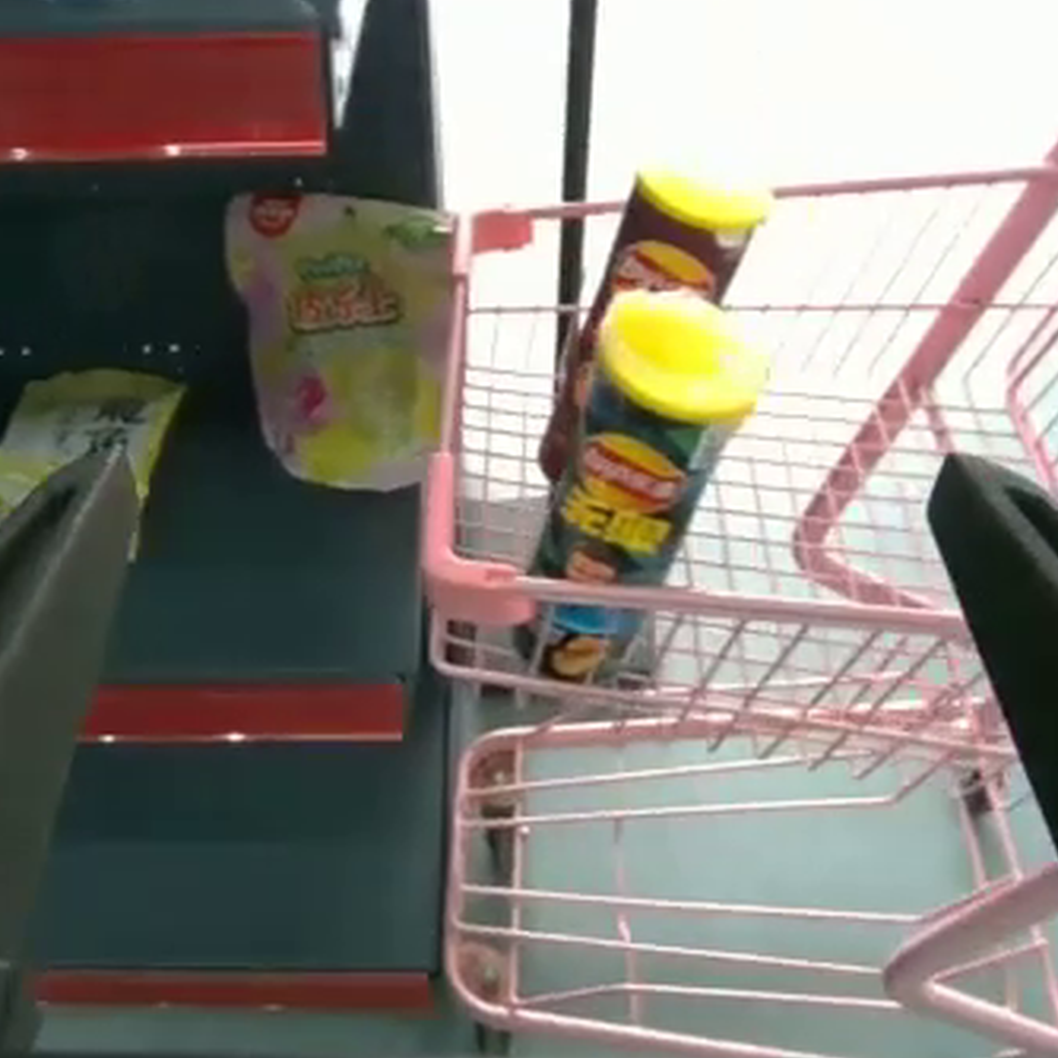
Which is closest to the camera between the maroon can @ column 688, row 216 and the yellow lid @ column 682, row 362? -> I'd say the yellow lid.
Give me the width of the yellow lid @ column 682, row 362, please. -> 6.5 cm or so.
